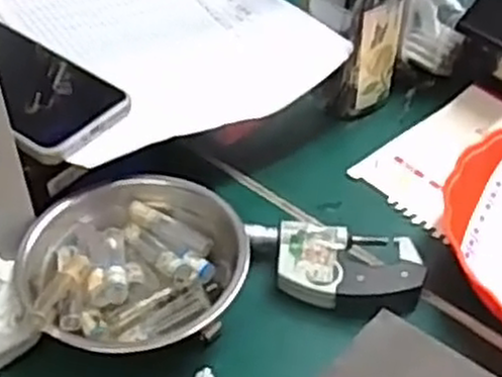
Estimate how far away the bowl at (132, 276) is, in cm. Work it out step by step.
Endpoints: (14, 265), (250, 265)
Physical size ≈ 14.0 cm
Apparent size = 250 - 14 = 236 px
Focal length ≈ 780 px
Depth = focal length × physical size / apparent size = 780 × 14.0 / 236 = 46.3 cm
